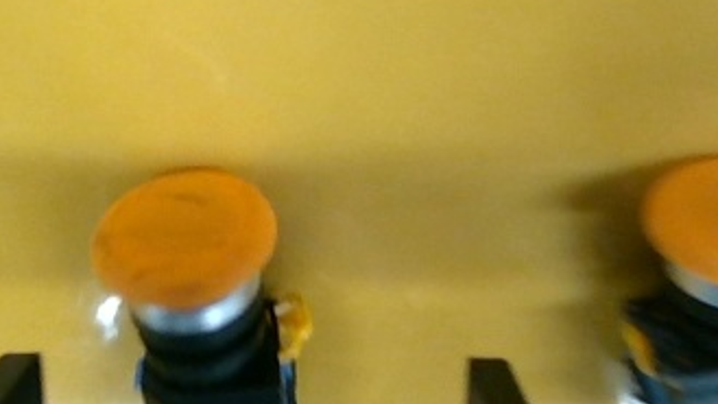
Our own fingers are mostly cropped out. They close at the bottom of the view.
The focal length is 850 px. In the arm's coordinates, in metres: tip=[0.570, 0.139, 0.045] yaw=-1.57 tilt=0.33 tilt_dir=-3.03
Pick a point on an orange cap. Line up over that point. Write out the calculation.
Orange cap: pixel (186, 236)
Where the gripper would land: (265, 306)
Error right in the picture ~ -0.017 m
Error up in the picture ~ 0.016 m
Picture right, in the arm's axes = (cos(yaw), sin(yaw)) = (cos(-1.57), sin(-1.57)) = (0.001, -1.000)
Picture up, in the arm's axes = (-sin(yaw), cos(yaw)) = (1.000, 0.001)
Move = error right * picture right + error up * picture up = -0.017 * (0.001, -1.000) + 0.016 * (1.000, 0.001) = (0.016, 0.017) m
Goal = tip + move = (0.570, 0.139) + (0.016, 0.017) = (0.586, 0.156) m
Length of the move = sqrt(0.016**2 + 0.017**2) = 0.023 m
Lined up before the move (within 0.02 m)? 0.023 >= 0.02, so no
